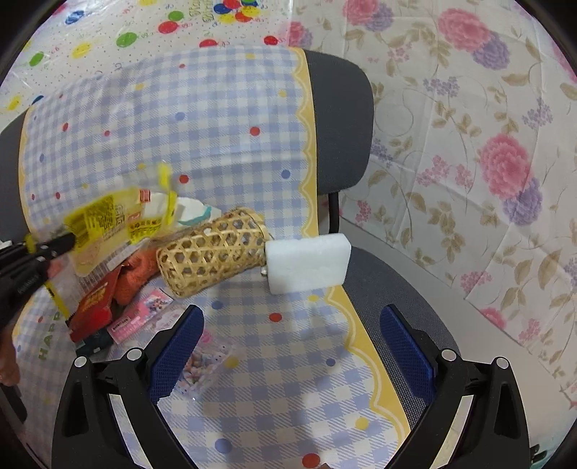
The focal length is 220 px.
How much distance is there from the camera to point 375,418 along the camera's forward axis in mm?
149

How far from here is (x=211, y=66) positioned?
0.25 meters

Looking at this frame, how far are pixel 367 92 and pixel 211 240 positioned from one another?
361mm

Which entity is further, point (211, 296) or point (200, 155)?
point (200, 155)

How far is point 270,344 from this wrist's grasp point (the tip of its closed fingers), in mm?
117

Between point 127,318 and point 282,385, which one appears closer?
point 282,385

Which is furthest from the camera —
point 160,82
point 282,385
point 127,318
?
point 160,82

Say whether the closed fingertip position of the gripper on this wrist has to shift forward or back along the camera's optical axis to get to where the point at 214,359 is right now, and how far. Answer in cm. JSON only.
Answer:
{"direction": "forward", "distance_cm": 5.0}

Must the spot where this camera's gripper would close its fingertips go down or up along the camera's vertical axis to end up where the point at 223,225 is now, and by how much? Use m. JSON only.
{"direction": "up", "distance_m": 0.062}

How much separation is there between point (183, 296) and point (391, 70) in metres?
0.55

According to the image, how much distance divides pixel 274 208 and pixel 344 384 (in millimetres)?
278

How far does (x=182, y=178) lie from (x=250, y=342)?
252 mm

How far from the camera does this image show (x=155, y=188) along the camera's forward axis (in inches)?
11.52

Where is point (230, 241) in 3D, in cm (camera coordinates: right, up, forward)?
(-7.2, 0.5, 25.9)

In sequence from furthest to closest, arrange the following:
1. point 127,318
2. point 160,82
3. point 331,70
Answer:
point 331,70, point 160,82, point 127,318

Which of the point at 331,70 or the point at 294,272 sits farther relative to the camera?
the point at 331,70

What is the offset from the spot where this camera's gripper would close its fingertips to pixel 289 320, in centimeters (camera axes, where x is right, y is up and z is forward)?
(-0.3, -5.1, 12.1)

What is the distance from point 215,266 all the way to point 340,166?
257mm

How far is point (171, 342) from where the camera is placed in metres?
0.07

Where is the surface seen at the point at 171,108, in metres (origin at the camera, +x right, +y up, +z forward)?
(-0.178, 0.205, 0.250)

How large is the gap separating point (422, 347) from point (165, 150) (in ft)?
1.19

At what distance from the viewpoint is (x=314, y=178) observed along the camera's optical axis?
1.163 ft

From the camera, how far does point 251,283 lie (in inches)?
11.82

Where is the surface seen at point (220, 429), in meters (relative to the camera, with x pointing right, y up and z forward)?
(-0.060, -0.157, 0.135)

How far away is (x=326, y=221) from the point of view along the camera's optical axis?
44.0cm

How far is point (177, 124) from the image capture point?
26.2 cm

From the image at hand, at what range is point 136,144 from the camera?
0.25 meters
